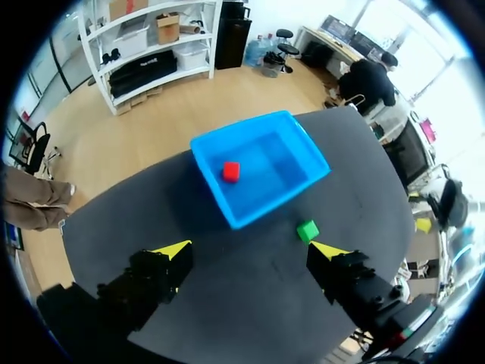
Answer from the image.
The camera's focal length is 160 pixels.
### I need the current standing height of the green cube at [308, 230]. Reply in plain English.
I'd say 1.1 inches.

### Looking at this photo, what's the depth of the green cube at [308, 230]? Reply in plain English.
Estimated at 11.3 inches.

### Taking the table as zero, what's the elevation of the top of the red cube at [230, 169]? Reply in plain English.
It reaches 1.4 inches.

